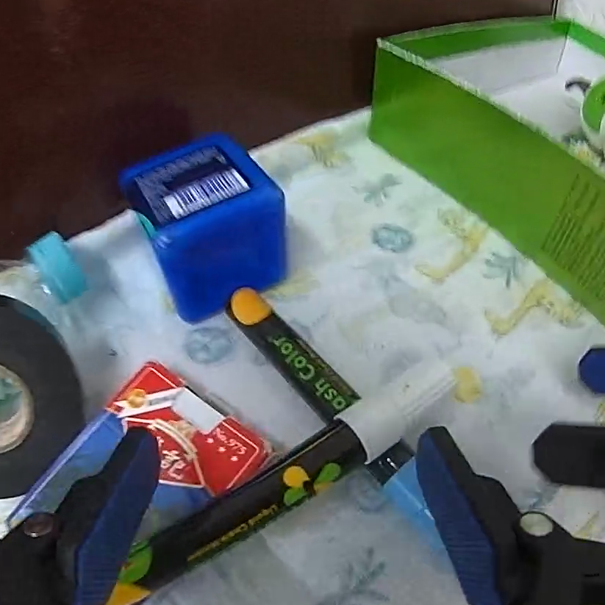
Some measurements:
To separate the black tape roll at <5, 333> from the blue cube at <209, 210> by inserting the gripper between them, on which side of the black tape roll at <5, 333> does it enter in the image, left or right?
Right.
Suppose the blue cube at <209, 210> is moved to where the black tape roll at <5, 333> now sits. Which way does it go in the image, right or left?
Left.
